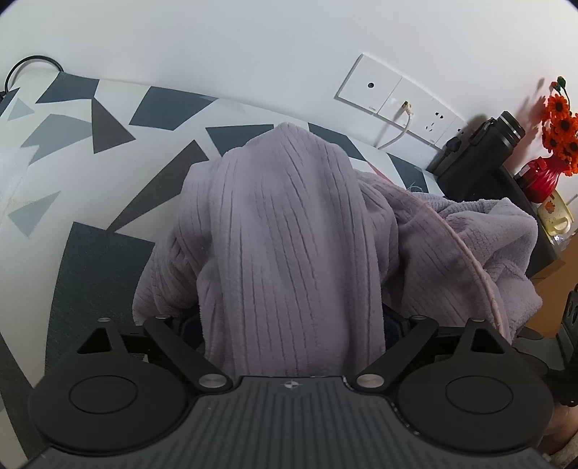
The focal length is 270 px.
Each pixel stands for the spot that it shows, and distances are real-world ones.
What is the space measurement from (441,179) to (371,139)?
20.3 centimetres

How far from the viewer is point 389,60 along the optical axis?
35.4cm

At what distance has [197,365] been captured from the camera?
67 millimetres

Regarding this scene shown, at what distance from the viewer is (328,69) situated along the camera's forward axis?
36.4cm

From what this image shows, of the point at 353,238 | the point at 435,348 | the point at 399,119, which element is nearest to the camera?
the point at 435,348

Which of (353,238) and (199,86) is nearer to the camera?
(353,238)

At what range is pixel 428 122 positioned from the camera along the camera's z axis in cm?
45.8

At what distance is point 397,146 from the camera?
1.671 ft

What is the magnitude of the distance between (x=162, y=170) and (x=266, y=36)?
249 millimetres

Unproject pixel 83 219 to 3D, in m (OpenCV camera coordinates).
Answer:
(-0.185, -0.016, 0.185)

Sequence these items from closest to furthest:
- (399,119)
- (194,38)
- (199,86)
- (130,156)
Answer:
1. (130,156)
2. (194,38)
3. (199,86)
4. (399,119)

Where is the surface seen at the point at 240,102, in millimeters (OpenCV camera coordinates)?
(-81, -215, 386)

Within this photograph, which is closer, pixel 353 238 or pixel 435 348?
pixel 435 348

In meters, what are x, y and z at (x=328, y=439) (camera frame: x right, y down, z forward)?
(0.007, 0.041, 0.043)

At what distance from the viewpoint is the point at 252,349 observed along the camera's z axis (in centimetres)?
8.5

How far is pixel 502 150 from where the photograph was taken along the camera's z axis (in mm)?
410

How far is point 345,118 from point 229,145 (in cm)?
24.0

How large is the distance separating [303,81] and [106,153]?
1.018 ft

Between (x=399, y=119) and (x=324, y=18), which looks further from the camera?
(x=399, y=119)

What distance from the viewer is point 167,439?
0.039 m

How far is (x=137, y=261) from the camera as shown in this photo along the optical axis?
0.191 metres

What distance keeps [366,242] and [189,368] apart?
80 millimetres

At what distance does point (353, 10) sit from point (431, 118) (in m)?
0.272
